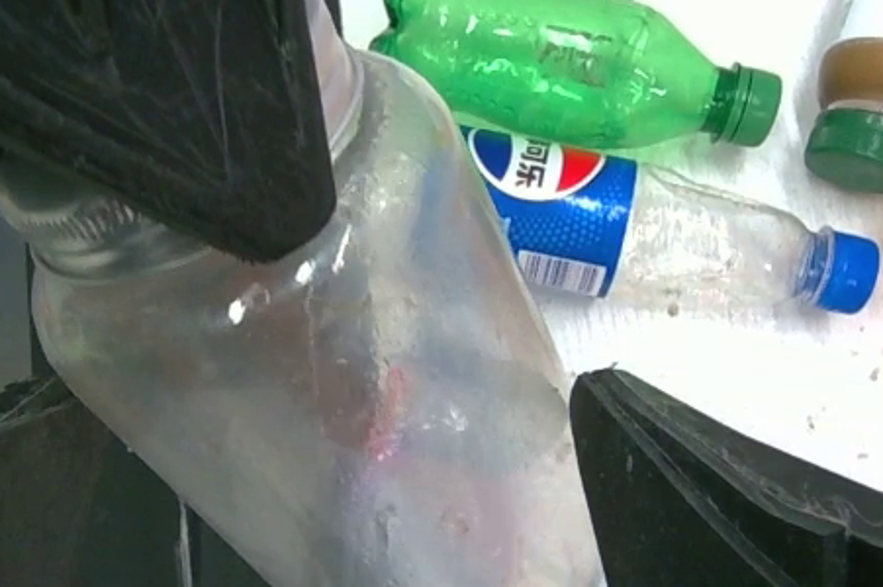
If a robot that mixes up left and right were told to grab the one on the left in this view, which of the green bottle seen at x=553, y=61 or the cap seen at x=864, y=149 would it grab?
the cap

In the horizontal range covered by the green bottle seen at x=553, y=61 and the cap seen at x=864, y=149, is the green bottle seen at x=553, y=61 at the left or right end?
left

